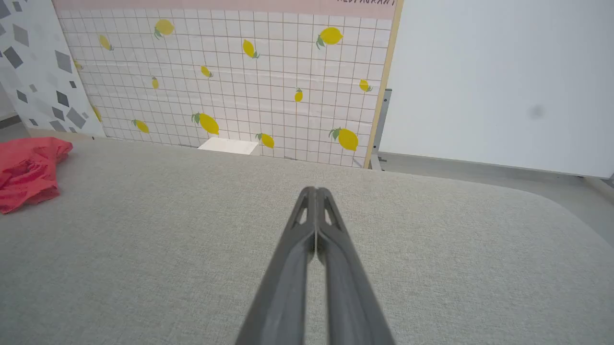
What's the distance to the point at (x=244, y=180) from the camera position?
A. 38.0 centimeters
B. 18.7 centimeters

A. 38.0 centimeters

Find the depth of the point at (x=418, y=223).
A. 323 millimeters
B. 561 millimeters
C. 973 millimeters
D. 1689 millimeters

A. 323 millimeters

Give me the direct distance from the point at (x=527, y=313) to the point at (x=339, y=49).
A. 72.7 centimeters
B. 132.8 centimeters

A. 72.7 centimeters

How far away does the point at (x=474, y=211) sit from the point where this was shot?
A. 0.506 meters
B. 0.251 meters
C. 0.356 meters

C. 0.356 meters

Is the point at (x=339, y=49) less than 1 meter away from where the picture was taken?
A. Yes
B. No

A. Yes

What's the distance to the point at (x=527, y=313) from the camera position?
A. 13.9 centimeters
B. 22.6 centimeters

B. 22.6 centimeters

